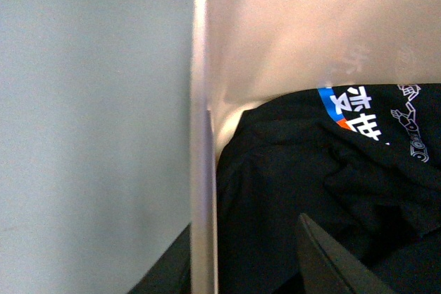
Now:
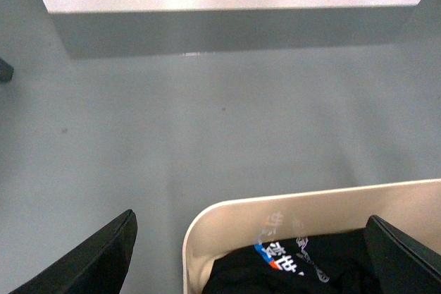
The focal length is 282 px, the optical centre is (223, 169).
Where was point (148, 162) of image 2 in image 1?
out of view
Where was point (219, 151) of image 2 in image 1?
out of view
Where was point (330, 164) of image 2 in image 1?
out of view
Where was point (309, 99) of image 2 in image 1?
out of view
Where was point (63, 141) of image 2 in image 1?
out of view
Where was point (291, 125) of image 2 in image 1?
out of view
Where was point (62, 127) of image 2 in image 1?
out of view
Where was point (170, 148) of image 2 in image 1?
out of view
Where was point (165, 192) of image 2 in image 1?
out of view
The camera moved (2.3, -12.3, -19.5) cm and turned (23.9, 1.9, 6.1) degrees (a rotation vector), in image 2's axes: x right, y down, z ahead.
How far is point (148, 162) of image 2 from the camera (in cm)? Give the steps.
Match in image 1: out of view, so can't triangulate
Depth ≈ 60.6 cm
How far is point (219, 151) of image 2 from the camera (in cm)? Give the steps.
Match in image 1: out of view, so can't triangulate
Depth ≈ 61.1 cm
